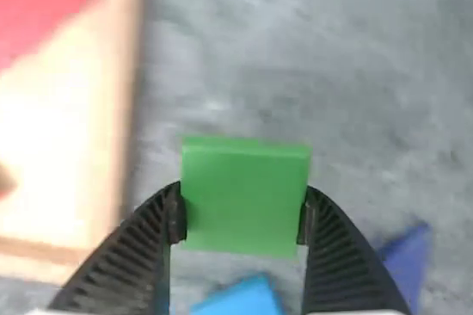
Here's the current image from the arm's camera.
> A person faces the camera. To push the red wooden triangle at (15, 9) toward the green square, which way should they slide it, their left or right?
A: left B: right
A: left
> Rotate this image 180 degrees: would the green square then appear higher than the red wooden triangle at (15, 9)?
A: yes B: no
A: yes
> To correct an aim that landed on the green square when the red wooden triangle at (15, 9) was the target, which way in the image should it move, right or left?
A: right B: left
B: left
